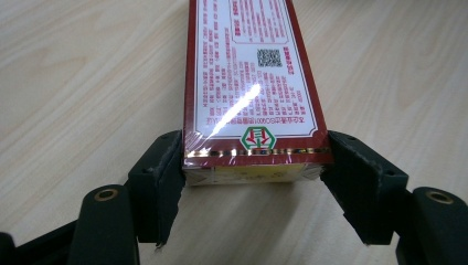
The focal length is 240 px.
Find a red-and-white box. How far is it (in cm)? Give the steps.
Location: (251, 77)
Opposite edges: (185, 93), (317, 93)
Span in the image = 317 - 185 = 132 px
Actual span ~ 4.9 cm
Depth = focal length * actual span / span in the image = 240 * 4.9 / 132 = 8.9 cm
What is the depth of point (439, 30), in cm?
17.7
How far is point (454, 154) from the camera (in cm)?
13.8
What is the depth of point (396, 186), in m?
0.064
